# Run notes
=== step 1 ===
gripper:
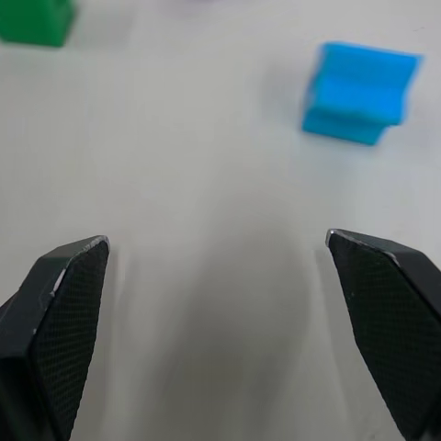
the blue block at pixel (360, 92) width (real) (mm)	31
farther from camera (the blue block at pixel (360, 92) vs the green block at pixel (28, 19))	green block
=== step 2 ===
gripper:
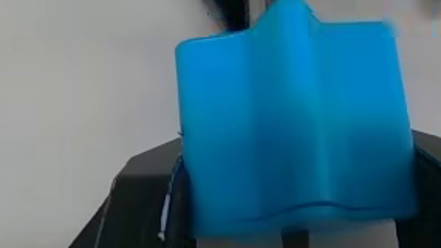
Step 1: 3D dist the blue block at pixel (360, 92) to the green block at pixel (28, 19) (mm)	130
